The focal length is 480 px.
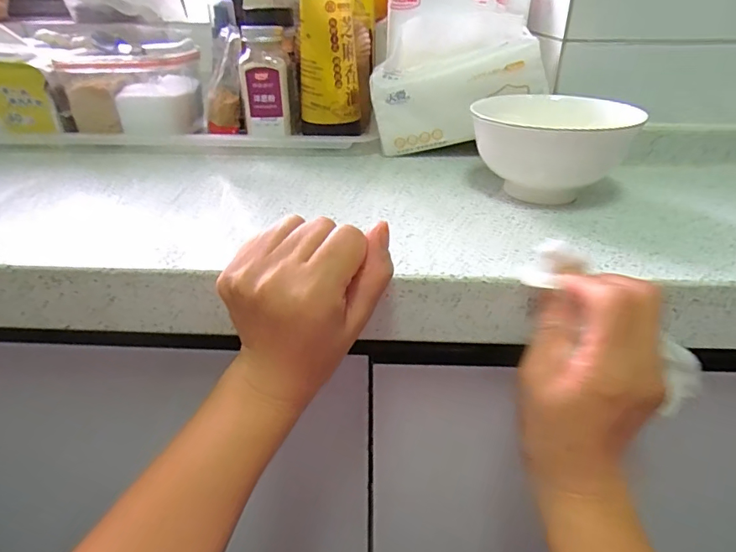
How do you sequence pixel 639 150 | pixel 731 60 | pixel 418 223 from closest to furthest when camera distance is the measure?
pixel 418 223, pixel 639 150, pixel 731 60

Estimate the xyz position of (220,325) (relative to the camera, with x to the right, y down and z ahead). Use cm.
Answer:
(-9.7, 3.2, 31.6)

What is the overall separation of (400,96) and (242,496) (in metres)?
0.36

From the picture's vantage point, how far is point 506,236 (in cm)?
33.1

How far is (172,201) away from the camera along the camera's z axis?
39.3 centimetres

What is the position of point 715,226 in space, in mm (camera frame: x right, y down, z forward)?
(250, -36, 347)

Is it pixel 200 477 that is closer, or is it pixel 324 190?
pixel 200 477

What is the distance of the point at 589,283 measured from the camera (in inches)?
10.07

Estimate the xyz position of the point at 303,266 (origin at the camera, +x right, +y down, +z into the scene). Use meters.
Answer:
(-0.032, -0.005, 0.242)

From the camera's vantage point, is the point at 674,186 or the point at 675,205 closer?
the point at 675,205

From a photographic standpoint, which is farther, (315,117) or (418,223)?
(315,117)

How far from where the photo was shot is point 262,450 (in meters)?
0.27

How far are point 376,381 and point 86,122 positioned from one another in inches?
16.87

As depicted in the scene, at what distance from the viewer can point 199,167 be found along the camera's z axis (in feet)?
1.57

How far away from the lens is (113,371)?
0.64 metres

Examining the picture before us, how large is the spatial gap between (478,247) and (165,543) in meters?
0.25

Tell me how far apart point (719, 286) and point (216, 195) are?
1.198 ft

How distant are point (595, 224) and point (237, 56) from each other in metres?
0.38

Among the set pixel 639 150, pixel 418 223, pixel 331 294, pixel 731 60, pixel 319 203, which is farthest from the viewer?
pixel 731 60

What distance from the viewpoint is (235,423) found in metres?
0.27

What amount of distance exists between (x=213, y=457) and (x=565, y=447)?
0.19 meters

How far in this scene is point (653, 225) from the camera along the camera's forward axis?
350 mm

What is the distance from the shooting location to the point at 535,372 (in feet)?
0.88
